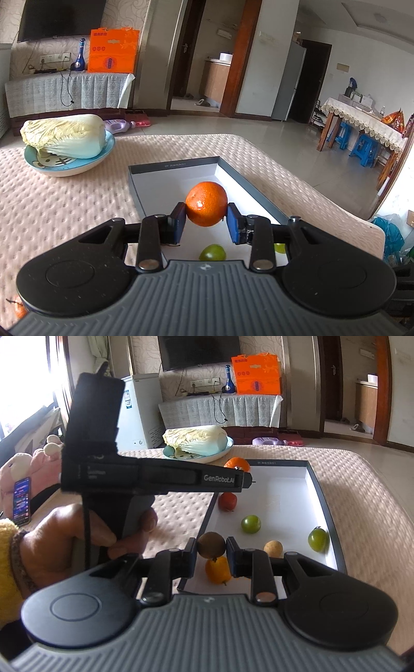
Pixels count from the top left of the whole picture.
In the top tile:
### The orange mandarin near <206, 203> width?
1.3in

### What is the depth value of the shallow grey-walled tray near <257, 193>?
11.4in

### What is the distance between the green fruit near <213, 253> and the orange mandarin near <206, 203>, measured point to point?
3.5in

